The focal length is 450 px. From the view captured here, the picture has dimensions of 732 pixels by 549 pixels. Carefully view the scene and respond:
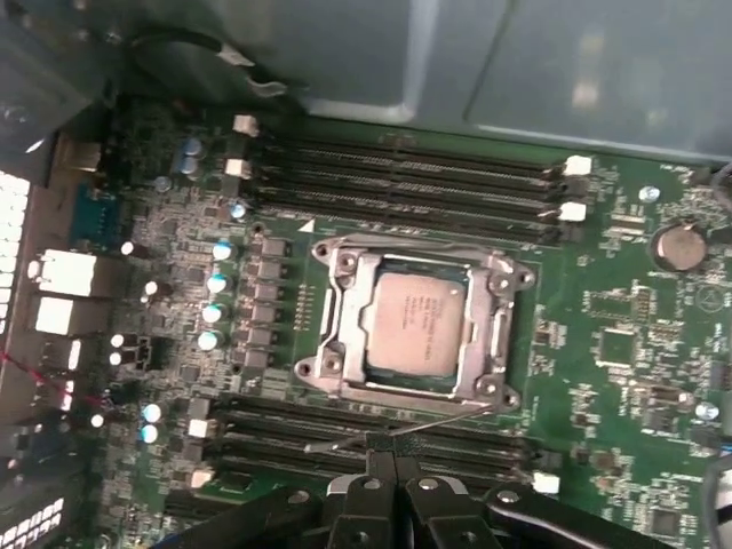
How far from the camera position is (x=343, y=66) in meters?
0.18

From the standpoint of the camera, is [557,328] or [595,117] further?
[557,328]

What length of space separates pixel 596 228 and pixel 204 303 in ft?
0.62

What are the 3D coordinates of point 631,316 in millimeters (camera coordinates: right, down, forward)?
(123, 17, 208)

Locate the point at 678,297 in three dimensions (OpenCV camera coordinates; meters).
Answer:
(0.145, 0.008, 0.207)

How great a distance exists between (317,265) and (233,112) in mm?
87

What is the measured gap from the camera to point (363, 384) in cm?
20.8

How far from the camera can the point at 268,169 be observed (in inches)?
8.50

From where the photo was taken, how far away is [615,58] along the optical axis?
5.69 inches

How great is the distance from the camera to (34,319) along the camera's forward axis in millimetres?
189

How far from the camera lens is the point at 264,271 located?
20.8 centimetres

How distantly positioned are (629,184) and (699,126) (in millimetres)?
37

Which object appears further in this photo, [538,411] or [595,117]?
[538,411]

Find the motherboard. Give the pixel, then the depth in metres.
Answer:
(618,343), 0.207 metres

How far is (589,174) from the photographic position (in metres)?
0.21

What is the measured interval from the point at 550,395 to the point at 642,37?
0.477 ft

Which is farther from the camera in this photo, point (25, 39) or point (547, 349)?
point (547, 349)

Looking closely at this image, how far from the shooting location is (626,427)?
0.672 ft
